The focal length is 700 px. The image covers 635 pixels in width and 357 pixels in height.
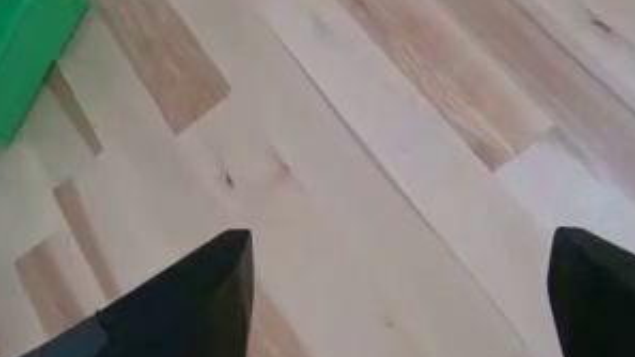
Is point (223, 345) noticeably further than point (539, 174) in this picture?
No

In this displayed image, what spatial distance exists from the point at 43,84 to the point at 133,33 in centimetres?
7.6

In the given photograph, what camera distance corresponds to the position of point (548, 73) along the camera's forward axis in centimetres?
38.2

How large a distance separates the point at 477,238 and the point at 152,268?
0.635 feet

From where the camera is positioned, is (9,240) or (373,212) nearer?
(373,212)

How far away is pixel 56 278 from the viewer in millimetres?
442

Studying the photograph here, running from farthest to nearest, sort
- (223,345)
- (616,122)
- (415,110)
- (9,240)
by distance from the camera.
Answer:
(9,240)
(415,110)
(616,122)
(223,345)

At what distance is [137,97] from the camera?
469 millimetres

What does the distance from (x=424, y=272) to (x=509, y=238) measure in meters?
0.048

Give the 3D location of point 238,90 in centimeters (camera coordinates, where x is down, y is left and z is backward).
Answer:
(-5.7, 5.0, -44.4)

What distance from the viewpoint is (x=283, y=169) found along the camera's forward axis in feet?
1.362

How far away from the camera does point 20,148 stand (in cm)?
48.7

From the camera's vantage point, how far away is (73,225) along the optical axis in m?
0.451

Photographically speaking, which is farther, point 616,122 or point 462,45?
point 462,45

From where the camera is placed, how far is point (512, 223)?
36.2 cm

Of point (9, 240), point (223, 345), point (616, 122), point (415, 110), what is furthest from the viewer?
point (9, 240)

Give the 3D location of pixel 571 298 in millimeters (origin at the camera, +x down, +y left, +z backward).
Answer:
(17, -36, -96)

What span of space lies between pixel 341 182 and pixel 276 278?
0.066 m

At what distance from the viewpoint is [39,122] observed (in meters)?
0.490

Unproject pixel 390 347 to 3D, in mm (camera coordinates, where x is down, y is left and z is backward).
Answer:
(87, -38, -362)

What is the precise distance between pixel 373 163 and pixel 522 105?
3.56 inches

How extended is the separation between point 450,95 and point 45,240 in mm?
273

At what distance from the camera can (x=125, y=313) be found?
0.076m
